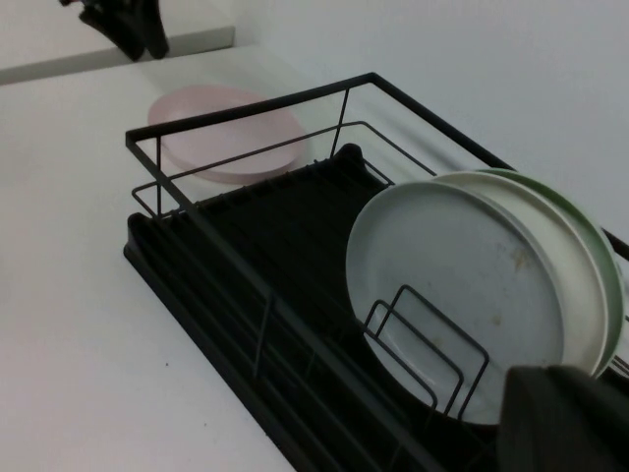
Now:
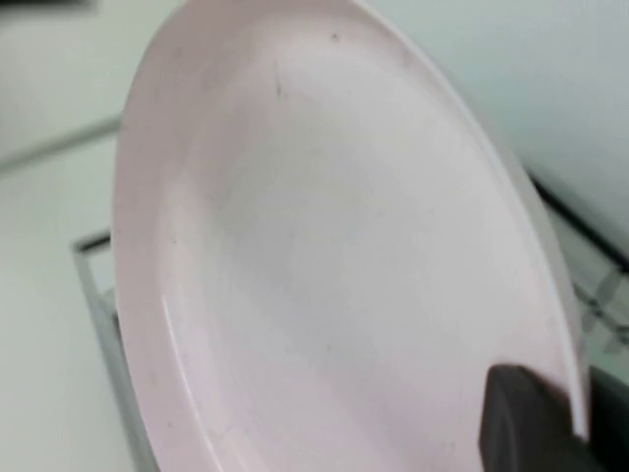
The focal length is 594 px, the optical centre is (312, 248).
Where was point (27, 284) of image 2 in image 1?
[25, 191]
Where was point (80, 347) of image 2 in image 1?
[98, 241]
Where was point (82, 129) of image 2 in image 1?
[43, 66]
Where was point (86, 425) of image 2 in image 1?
[124, 298]
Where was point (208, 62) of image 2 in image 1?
out of view
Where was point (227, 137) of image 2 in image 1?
out of view
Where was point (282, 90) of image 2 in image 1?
out of view
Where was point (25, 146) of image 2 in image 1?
out of view
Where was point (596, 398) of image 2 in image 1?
on the gripper
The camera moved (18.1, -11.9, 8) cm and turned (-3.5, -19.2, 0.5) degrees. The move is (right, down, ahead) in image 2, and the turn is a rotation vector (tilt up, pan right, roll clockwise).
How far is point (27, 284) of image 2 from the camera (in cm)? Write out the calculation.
Same point in image 1: (25, 191)
Lens distortion: small
Corrected for the turn = (25, 191) rotated by (3.5, 19.2, -0.5) degrees = (242, 162)
Disparity in x = 242 - 27 = 215 px
Pixels from centre = 242 - 312 = -70 px
Depth = (focal length × move right - pixels from centre × move ahead) / disparity = (594 × 18.1 - (-70) × 8) / 215 = (10751.4 - (-560)) / 215 = 11311.4 / 215 = 52.6 cm
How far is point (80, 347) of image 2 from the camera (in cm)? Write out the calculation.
Same point in image 1: (98, 241)
Lens distortion: small
Corrected for the turn = (98, 241) rotated by (3.5, 19.2, -0.5) degrees = (305, 207)
Disparity in x = 305 - 80 = 225 px
Pixels from centre = 305 - 312 = -7 px
Depth = (focal length × move right - pixels from centre × move ahead) / disparity = (594 × 18.1 - (-7) × 8) / 225 = (10751.4 - (-56)) / 225 = 10807.4 / 225 = 48.0 cm
